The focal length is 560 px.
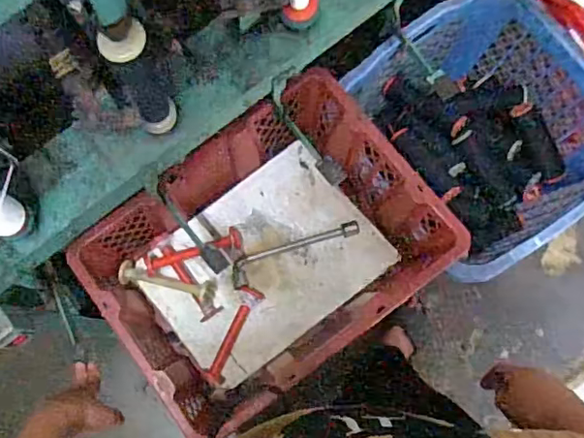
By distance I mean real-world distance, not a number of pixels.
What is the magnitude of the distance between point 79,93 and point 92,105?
16 mm

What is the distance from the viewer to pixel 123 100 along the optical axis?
571 mm

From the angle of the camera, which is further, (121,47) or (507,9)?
(507,9)

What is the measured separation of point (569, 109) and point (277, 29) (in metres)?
0.621

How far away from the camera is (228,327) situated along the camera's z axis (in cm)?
87.8

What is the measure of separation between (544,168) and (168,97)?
2.469ft

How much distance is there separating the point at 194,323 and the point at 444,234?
397 millimetres

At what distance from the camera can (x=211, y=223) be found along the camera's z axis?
35.20 inches

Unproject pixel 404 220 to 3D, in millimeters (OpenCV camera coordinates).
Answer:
(164, 6, 883)

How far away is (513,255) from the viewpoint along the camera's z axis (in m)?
0.879

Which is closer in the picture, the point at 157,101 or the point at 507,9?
the point at 157,101

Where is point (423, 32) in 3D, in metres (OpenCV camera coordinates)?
(0.221, -0.323, 1.049)

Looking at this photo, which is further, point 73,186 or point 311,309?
point 311,309

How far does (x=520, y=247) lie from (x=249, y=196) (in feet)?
1.371

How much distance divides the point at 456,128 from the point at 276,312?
0.469 m

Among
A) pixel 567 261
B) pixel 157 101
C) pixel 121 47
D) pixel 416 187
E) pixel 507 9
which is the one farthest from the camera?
pixel 567 261

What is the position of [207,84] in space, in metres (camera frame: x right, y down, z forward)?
(-0.100, -0.150, 0.640)

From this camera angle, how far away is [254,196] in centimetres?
91.6

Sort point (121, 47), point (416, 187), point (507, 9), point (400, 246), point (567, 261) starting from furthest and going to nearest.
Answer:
point (567, 261), point (507, 9), point (400, 246), point (416, 187), point (121, 47)

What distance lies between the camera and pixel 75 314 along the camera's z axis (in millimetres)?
721

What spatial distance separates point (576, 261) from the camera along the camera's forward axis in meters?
1.340

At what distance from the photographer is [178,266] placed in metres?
0.879

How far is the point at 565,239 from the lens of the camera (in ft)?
4.415
